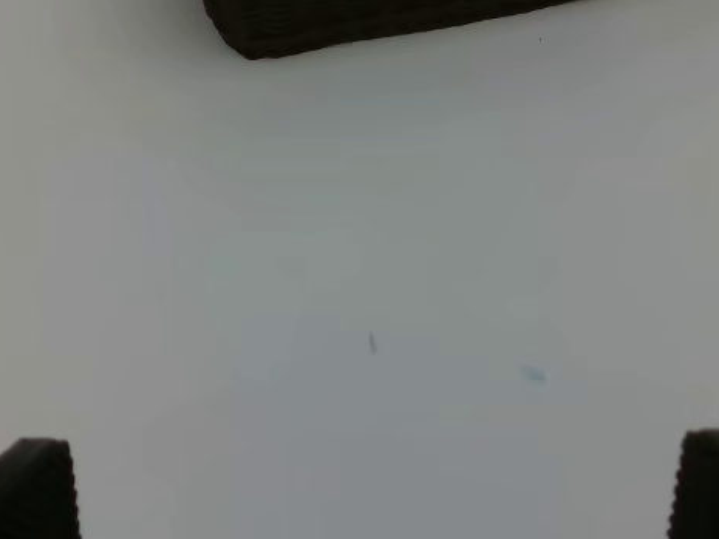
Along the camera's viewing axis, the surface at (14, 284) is 44.5 cm out.
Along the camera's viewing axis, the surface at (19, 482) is 10.5 cm out.
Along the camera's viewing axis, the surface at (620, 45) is 53.1 cm out.
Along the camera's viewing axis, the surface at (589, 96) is 51.0 cm out.
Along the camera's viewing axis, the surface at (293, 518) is 38.3 cm out.
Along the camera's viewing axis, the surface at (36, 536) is 10.8 cm out.
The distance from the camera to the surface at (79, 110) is 50.5 cm.
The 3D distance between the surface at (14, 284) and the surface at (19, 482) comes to 36.2 cm.
